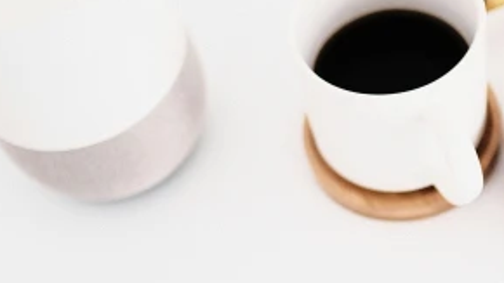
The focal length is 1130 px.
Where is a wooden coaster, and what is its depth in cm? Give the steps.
Pixel: (400, 200)
Edges: (329, 195), (497, 153)
Size in pixels = sqrt((497 - 329)^2 + (195 - 153)^2) = 173 px
Actual size: about 8.1 cm
Depth = focal length * actual size / size in pixels = 1130 * 8.1 / 173 = 52.9 cm
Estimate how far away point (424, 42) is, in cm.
49.6
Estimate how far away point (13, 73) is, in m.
0.431
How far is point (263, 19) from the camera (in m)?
0.583
